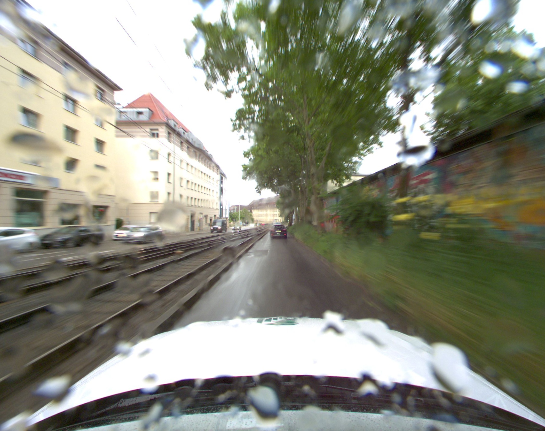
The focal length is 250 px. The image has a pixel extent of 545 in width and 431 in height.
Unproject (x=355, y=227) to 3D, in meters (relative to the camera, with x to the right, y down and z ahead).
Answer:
(2.83, 0.43, 8.55)

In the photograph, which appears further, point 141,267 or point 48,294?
point 141,267

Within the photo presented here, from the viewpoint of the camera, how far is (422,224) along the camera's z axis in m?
4.83

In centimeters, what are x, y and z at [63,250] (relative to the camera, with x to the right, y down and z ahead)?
(-1238, 206, 1482)

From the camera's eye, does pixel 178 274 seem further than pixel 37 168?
No

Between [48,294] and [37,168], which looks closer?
[48,294]

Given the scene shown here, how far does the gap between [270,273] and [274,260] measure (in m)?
2.61

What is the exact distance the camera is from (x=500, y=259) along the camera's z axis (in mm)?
3550

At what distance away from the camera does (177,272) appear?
8127 mm

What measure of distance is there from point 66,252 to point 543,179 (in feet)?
64.7

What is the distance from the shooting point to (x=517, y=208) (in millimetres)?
6842

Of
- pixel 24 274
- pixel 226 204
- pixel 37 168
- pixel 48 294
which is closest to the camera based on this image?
pixel 48 294

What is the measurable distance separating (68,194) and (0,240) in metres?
11.7

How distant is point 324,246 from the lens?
1070 centimetres

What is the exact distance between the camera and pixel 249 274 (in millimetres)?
7027

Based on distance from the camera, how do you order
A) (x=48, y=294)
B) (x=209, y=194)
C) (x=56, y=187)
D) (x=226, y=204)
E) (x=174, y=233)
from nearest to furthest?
(x=48, y=294) < (x=56, y=187) < (x=174, y=233) < (x=209, y=194) < (x=226, y=204)

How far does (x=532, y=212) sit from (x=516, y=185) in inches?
34.6

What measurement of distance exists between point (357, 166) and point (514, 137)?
2016cm

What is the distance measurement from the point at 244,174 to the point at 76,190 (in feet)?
109

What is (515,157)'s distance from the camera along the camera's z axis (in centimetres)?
693

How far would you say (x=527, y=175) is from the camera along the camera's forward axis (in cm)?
660

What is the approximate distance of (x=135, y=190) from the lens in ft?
119

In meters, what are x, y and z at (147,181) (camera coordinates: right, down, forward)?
(-18.00, -4.75, 36.15)
